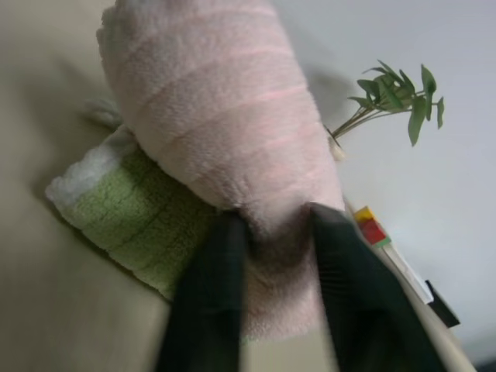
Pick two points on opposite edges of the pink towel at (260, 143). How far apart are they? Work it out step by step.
True span: about 5.1 cm
Edge pixels: (178, 180), (319, 118)
Span in pixels = sqrt((319 - 178)^2 + (180 - 118)^2) = 154 px
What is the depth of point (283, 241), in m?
0.09
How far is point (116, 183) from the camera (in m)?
0.11
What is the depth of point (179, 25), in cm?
7.8
